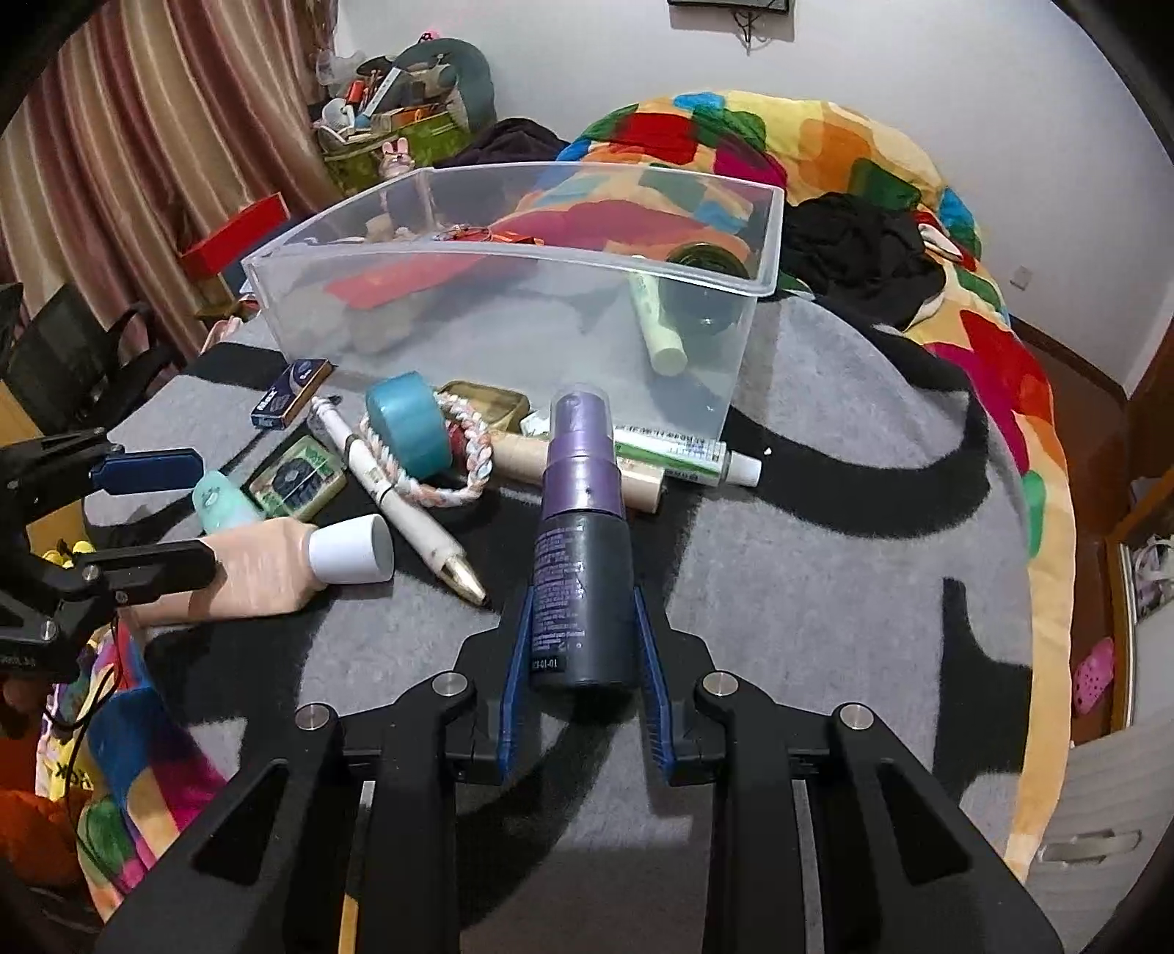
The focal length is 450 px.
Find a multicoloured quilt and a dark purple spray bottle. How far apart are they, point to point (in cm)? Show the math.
Multicoloured quilt: pixel (808, 147), depth: about 54.6 cm
Dark purple spray bottle: pixel (585, 604), depth: about 9.9 cm
Gap in the image plane: about 74.1 cm
Depth gap = 54.6 - 9.9 = 44.7 cm
Distance = sqrt(gap in the image plane^2 + depth gap^2) = sqrt(74.1^2 + 44.7^2) = 86.5 cm
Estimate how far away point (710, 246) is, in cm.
16.6
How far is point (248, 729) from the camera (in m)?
0.100
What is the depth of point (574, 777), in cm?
9.7
